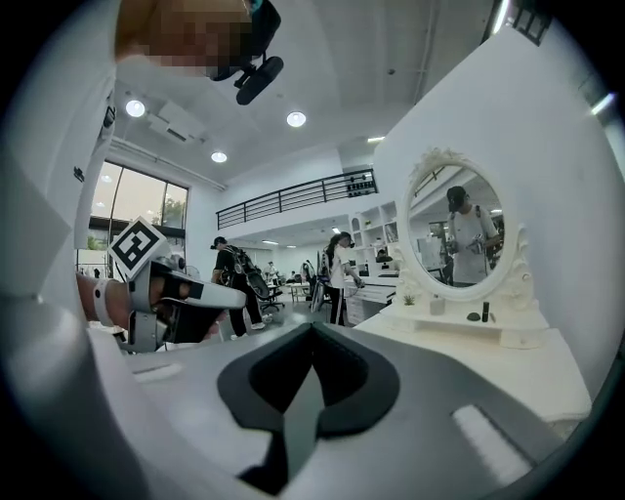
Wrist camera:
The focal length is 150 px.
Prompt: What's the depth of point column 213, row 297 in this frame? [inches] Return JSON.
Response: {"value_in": 6.0}

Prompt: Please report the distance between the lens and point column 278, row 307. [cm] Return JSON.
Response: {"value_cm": 382.6}

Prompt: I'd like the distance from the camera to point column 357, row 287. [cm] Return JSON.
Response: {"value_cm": 193.2}

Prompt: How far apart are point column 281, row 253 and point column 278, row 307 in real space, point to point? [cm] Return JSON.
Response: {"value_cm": 243.7}

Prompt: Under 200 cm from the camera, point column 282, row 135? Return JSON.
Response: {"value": false}

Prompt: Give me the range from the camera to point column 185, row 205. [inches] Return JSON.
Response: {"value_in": 171.6}

